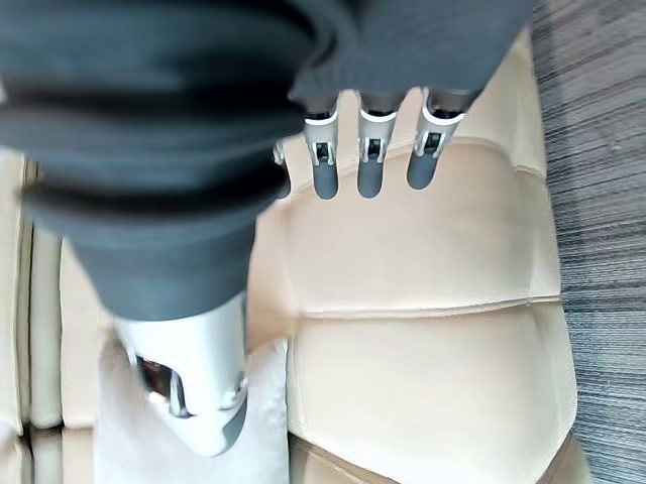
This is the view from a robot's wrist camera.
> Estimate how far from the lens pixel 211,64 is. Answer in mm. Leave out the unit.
44
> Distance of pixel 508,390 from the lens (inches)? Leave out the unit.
12.6
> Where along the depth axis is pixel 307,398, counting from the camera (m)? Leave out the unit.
0.463
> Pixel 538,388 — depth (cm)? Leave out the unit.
34.2
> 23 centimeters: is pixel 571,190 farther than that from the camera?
yep
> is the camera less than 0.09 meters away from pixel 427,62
yep
